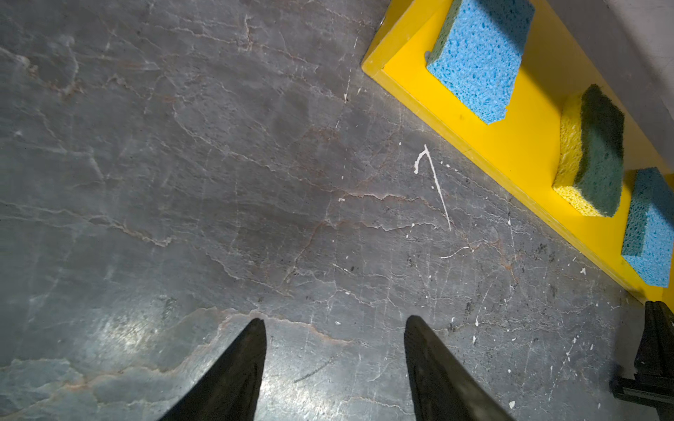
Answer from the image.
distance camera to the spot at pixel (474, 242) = 207mm
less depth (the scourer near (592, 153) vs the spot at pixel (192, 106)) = the spot at pixel (192, 106)
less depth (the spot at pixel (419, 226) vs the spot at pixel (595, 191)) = the spot at pixel (419, 226)
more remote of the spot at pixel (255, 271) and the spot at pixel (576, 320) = the spot at pixel (576, 320)
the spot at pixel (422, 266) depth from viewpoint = 184mm
